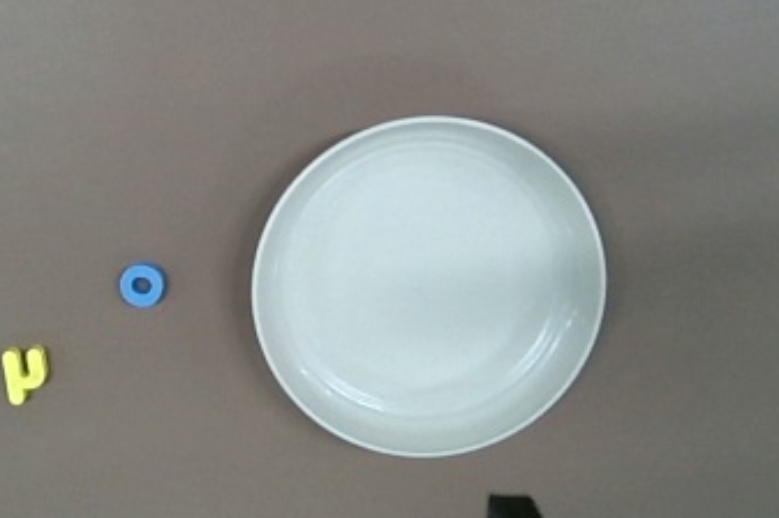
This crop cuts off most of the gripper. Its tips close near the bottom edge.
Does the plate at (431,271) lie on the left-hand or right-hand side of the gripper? Right
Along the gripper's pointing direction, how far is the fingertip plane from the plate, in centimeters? 35.3cm
